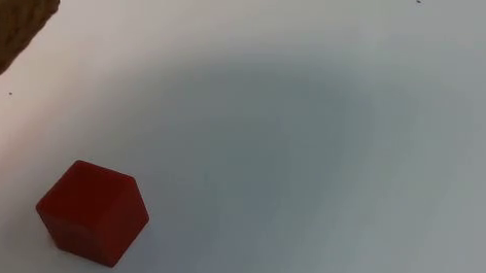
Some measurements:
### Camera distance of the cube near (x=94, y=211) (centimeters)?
Somewhere near 43.0 cm.

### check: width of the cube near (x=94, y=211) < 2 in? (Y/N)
N

